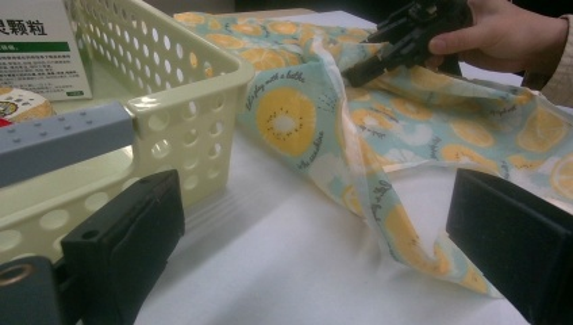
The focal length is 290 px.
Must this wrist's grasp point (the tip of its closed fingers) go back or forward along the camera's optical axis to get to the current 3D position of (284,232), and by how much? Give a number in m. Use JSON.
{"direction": "forward", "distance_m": 0.063}

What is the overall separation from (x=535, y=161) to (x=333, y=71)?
22.5cm

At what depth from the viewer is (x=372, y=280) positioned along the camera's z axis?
0.16m

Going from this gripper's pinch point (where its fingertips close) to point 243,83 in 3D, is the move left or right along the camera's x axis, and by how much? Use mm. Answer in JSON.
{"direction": "left", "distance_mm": 29}

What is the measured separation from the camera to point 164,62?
0.648ft

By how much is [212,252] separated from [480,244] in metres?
0.12

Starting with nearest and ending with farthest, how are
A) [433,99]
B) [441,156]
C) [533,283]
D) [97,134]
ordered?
[533,283] → [97,134] → [441,156] → [433,99]

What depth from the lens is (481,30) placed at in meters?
0.28

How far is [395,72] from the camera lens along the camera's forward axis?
0.33 m

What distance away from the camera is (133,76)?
9.53 inches

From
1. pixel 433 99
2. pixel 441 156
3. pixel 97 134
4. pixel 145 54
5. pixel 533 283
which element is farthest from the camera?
pixel 433 99

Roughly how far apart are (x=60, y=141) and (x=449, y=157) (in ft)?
0.89

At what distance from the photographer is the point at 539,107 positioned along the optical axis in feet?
0.92

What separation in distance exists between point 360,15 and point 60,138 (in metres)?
0.73

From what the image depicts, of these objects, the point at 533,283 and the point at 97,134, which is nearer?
the point at 533,283

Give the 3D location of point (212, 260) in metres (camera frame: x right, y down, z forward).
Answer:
(-0.039, 0.052, 0.155)

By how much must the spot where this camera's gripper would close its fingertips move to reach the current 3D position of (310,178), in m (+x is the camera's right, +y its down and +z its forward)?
(0.006, 0.003, 0.086)

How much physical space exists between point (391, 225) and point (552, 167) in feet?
0.70

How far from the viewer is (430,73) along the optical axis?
319mm

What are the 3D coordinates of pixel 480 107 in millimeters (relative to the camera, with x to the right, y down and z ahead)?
(209, -59, 314)

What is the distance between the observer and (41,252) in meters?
0.12

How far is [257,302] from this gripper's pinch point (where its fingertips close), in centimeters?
7.1

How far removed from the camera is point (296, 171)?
0.22m

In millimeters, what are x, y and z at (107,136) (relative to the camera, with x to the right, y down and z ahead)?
(-59, -9, 96)

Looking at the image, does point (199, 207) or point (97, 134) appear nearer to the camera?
point (97, 134)

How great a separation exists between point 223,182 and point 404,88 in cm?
24.5

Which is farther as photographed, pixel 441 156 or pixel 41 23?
pixel 441 156
